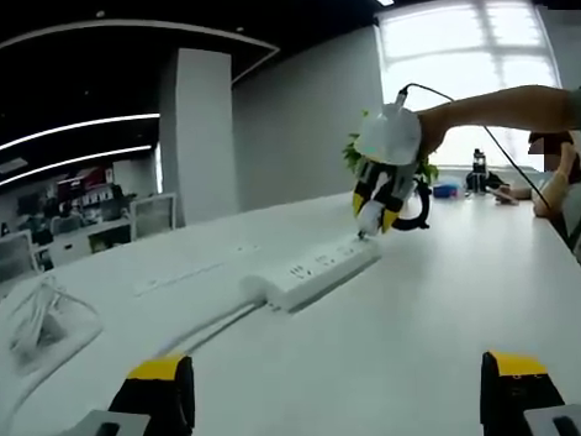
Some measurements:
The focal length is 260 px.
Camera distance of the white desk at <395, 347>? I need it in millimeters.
Maybe 178 mm.
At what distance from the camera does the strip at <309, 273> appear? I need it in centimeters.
About 29.8 cm from the camera.
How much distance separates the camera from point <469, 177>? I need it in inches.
44.4 in from the camera.
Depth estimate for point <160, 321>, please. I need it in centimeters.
Approximately 25.5 cm.
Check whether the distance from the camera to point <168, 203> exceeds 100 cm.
Yep.
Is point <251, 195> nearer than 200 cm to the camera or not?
Nope.
